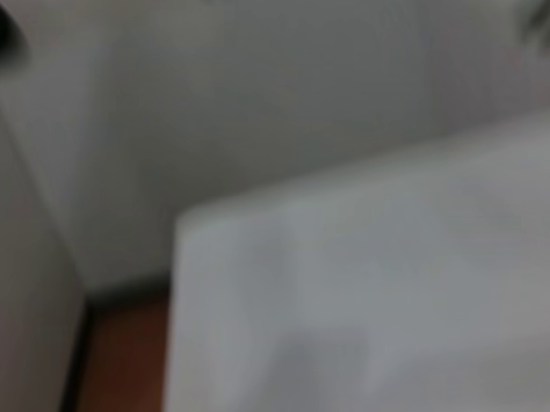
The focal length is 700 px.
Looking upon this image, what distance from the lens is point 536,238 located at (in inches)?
21.80

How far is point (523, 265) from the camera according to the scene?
0.532 metres

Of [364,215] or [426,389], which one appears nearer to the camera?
[426,389]

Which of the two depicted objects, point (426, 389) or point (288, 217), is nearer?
point (426, 389)

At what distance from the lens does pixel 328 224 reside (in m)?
0.654

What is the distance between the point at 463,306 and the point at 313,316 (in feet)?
0.373

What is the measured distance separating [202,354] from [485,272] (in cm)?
22.5

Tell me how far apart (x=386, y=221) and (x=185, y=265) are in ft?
0.624

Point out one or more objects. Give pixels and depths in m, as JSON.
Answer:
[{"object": "table", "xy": [414, 305], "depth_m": 0.525}]

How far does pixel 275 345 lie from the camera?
0.531m

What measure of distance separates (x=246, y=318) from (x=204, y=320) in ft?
0.121

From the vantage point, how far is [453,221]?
1.986 ft

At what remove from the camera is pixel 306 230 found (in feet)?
2.144

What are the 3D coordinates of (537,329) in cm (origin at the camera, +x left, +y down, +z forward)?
(-17.7, 8.3, 47.2)

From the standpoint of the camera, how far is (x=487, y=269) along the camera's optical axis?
538 mm

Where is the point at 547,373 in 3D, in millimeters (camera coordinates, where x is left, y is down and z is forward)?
(-170, 104, 439)

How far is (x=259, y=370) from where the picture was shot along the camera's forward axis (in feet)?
1.684
